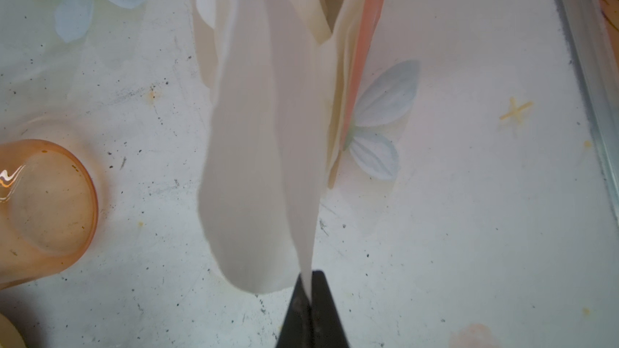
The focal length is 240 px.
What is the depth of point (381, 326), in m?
0.195
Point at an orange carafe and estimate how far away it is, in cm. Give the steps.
Pixel: (32, 197)
Opposite edges: (33, 139), (33, 279)
Apparent size = 279 - 139 = 140 px
True size ~ 11.4 cm
Depth = focal length * true size / apparent size = 240 * 11.4 / 140 = 19.5 cm
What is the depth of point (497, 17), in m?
0.180
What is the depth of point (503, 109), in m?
0.182
